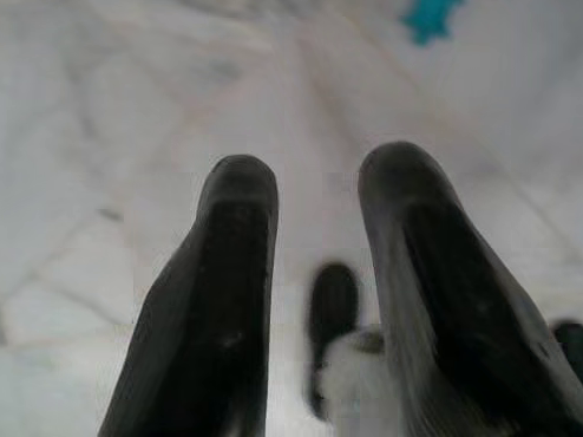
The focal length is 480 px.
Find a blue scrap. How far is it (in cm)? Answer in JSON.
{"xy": [432, 11], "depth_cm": 65.9}
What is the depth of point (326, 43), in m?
0.666
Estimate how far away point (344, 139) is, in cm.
65.3
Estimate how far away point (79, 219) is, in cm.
66.8
